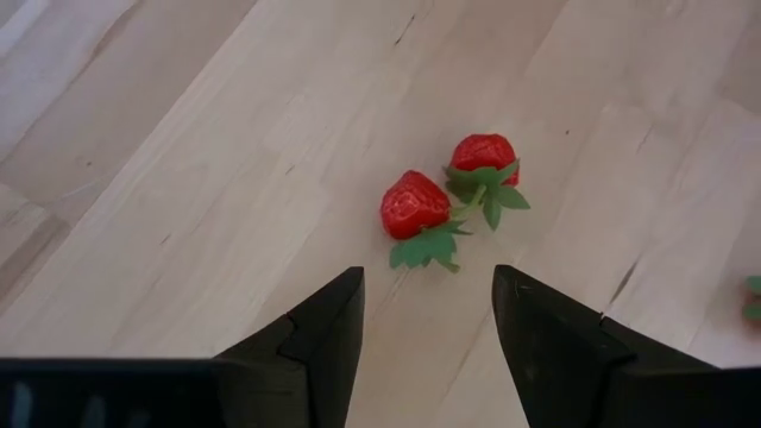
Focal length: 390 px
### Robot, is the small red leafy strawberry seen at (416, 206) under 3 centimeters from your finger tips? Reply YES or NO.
NO

